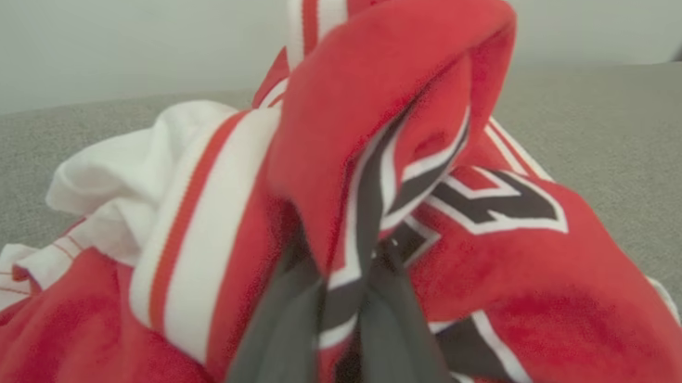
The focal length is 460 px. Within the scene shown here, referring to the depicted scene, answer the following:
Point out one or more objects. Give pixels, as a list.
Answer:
- clothing (578, 342)

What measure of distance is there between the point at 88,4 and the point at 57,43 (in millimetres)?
41

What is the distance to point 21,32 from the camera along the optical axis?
0.337m

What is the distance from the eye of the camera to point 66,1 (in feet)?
1.100

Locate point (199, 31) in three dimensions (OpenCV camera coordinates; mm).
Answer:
(-123, -140, 397)

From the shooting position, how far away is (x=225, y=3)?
38.9cm

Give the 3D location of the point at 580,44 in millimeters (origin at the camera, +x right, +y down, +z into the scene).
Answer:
(313, -192, 580)

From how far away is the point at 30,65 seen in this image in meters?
0.356

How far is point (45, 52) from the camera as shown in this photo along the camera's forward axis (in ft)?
1.164

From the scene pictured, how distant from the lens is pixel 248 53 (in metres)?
0.431

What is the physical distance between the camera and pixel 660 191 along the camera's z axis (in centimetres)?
27.6

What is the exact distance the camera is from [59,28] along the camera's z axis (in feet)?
1.138
